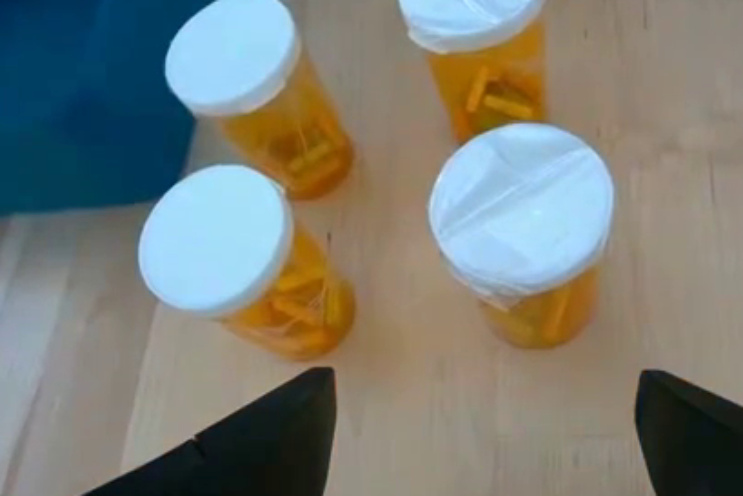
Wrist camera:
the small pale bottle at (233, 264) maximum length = 7.3 cm.
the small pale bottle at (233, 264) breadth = 4.0 cm.
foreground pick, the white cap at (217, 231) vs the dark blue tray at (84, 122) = The white cap.
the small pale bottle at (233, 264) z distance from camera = 15.9 cm.
